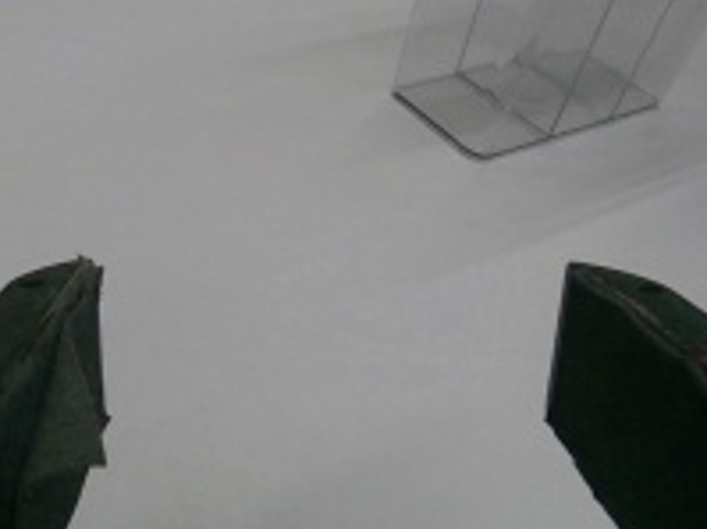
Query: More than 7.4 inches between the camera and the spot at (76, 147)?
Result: yes
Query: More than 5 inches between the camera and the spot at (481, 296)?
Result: yes
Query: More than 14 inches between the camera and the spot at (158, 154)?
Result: no
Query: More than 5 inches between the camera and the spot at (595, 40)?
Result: yes
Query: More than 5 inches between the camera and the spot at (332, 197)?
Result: yes
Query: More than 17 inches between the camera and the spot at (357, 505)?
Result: no
